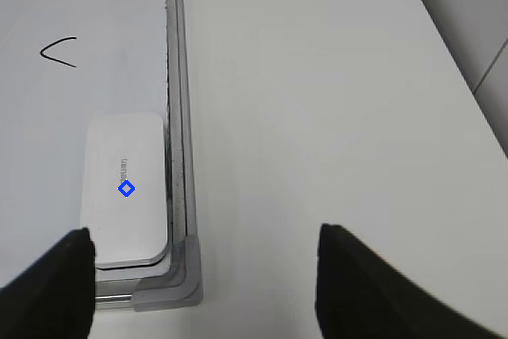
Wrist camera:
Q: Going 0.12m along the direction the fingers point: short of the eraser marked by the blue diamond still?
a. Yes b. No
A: a
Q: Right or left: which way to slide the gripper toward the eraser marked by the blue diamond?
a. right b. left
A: b
